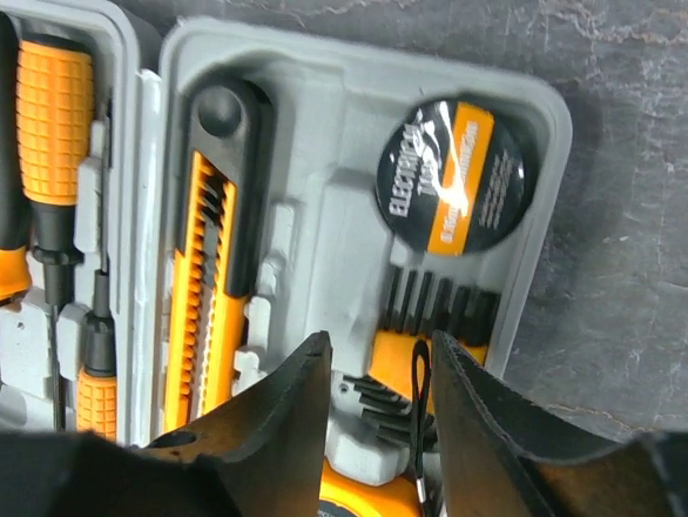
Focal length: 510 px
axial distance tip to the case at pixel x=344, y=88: 5.9 centimeters.
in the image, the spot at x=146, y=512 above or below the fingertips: Below.
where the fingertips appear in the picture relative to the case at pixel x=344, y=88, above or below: Below.
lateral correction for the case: Left.
